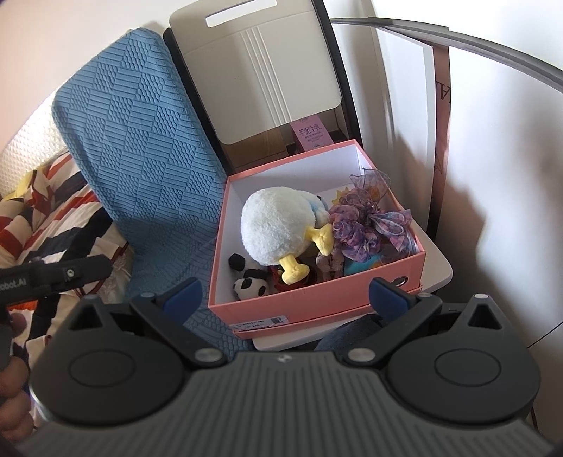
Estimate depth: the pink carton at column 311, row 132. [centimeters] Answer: 125.0 centimeters
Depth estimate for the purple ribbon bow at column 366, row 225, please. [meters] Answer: 0.354 meters
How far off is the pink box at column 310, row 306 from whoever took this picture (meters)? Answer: 0.336 meters
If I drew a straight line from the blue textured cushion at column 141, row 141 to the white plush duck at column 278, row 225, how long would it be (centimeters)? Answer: 39.1 centimeters
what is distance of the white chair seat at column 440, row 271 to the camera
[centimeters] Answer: 37.9 centimeters
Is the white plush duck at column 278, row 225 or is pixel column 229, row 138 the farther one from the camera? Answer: Pixel column 229, row 138
